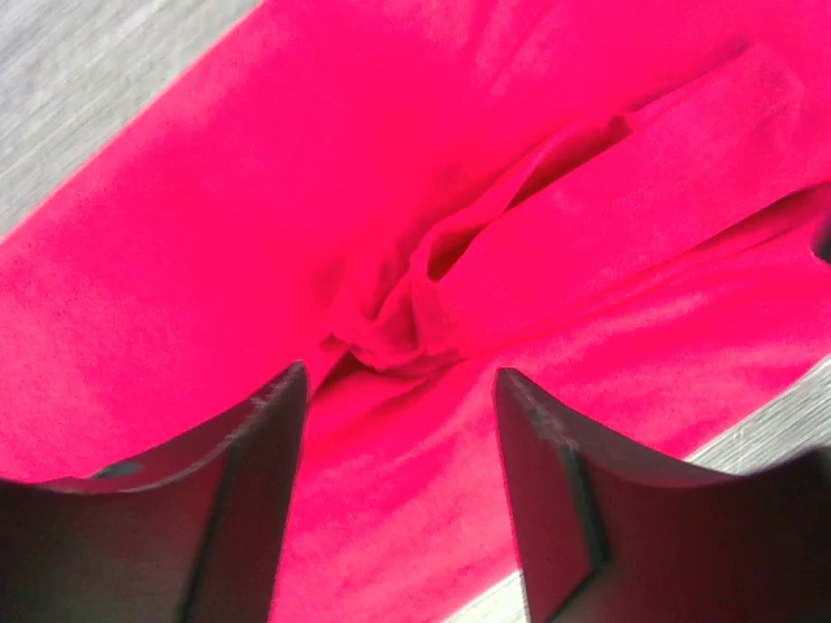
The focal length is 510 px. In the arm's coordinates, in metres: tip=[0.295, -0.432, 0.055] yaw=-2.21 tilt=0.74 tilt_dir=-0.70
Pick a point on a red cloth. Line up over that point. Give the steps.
Red cloth: pixel (410, 197)
Going straight down, the gripper lands at: (402, 360)
Gap right in the image ≈ 0.004 m
Gap up in the image ≈ 0.054 m
Image right, in the arm's axes = (cos(yaw), sin(yaw)) = (cos(-2.21), sin(-2.21)) = (-0.597, -0.803)
Image up, in the arm's axes = (-sin(yaw), cos(yaw)) = (0.803, -0.597)
Move = gap right · image right + gap up · image up = 0.004 · (-0.597, -0.803) + 0.054 · (0.803, -0.597) = (0.041, -0.035) m
Goal = tip + move = (0.295, -0.432) + (0.041, -0.035) = (0.336, -0.467) m
Distance to move = √(0.041² + (-0.035)²) = 0.054 m
Already lined up (within 0.02 m)? 0.054 ≥ 0.02, so no
